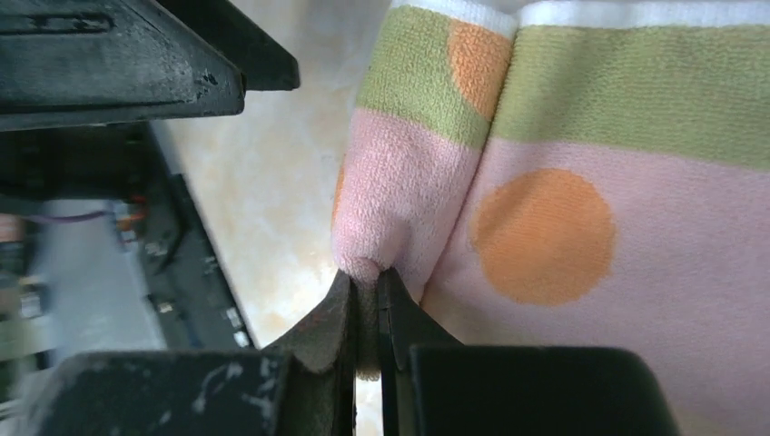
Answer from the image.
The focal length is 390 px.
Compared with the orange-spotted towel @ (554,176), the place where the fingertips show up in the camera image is lower.
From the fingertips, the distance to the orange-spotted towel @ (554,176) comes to 2.8 inches.
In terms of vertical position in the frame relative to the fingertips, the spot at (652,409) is further down.
